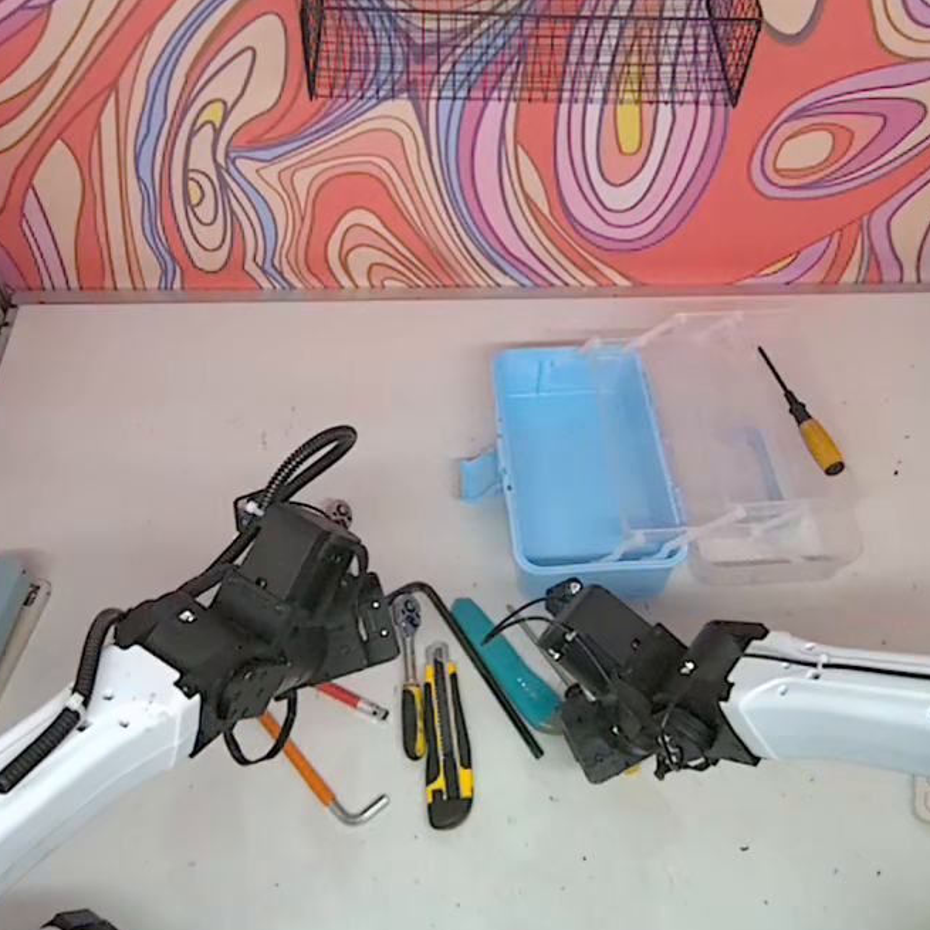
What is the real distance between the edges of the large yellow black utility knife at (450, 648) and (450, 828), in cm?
15.2
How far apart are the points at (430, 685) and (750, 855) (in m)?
0.293
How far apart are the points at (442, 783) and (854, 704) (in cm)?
40.1
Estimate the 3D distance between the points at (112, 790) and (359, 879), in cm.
36.7
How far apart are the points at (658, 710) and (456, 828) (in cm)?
26.3
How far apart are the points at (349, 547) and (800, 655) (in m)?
0.282
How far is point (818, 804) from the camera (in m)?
0.865
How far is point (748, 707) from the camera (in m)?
0.608
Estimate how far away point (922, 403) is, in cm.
114.9
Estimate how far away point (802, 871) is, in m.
0.832
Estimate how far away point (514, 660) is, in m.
0.936
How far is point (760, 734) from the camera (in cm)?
61.3
